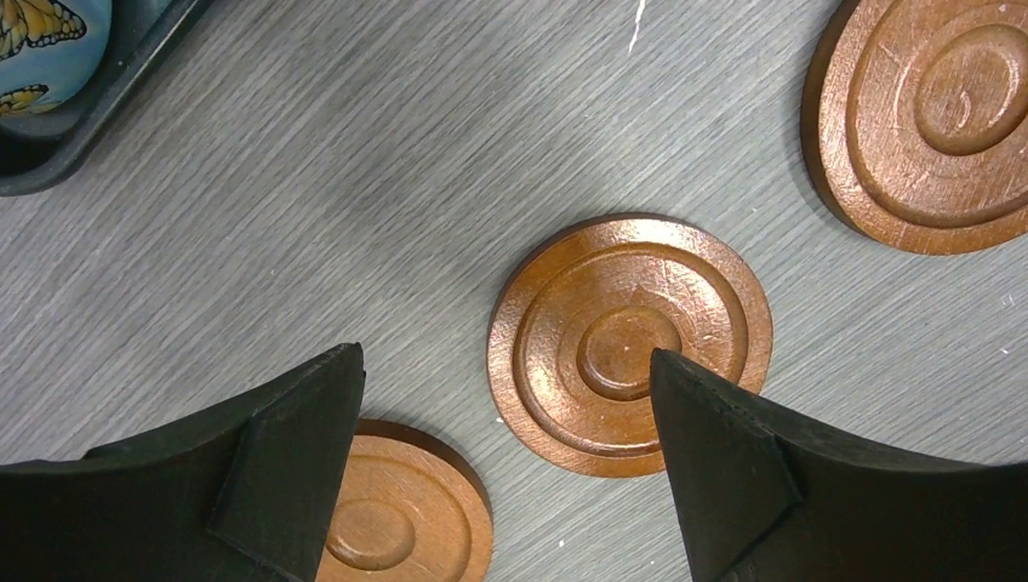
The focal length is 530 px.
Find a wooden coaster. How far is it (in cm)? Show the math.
Position in the image: (633, 285)
Endpoints: (513, 430), (731, 251)
Span in the image = √((731 − 513)² + (430 − 251)²) = 282 px
True span ≈ 10.7 cm
Depth = focal length × true span ÷ span in the image = 530 × 10.7 ÷ 282 = 20.1 cm
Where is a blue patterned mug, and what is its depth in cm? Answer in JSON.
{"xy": [55, 30], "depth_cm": 14.2}
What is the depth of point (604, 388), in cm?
20.9
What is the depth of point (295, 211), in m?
0.188
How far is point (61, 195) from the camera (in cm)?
18.5
